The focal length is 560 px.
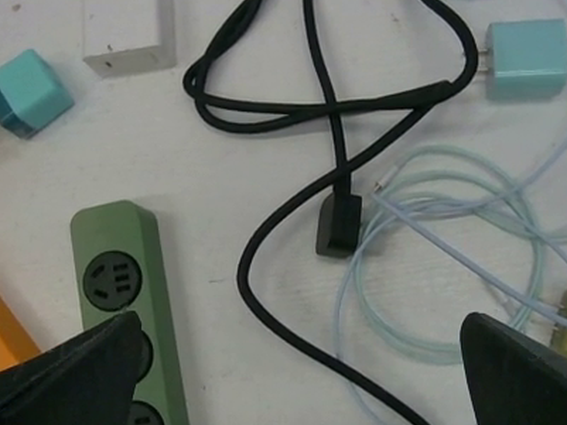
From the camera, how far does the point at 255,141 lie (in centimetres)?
36.8

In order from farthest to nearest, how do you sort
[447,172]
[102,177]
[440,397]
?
1. [102,177]
2. [447,172]
3. [440,397]

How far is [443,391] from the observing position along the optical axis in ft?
1.029

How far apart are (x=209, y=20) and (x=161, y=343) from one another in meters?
0.221

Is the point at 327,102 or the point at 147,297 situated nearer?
the point at 147,297

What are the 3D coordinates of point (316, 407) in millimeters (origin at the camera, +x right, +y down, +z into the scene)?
(19, 116, 322)

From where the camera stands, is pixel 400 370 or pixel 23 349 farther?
pixel 23 349

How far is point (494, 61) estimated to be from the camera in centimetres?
33.0

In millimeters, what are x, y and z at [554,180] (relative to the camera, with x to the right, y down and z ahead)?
(165, -20, 333)

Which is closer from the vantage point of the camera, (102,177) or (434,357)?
(434,357)

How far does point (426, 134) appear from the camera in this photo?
1.152 feet

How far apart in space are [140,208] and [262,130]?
90mm

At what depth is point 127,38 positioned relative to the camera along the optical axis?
37.0cm

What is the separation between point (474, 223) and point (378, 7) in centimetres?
15.7

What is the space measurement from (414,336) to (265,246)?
0.352 feet

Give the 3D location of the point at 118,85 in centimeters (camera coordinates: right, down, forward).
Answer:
(-11.3, -8.6, 39.4)

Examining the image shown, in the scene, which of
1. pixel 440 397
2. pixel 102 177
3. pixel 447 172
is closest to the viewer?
pixel 440 397

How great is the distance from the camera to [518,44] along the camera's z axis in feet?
1.080

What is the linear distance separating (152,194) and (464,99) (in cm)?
20.9

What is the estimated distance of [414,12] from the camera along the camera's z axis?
0.372 metres

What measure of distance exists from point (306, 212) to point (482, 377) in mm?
230

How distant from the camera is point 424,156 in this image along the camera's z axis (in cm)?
34.8

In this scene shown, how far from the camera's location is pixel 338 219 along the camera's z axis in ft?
1.028
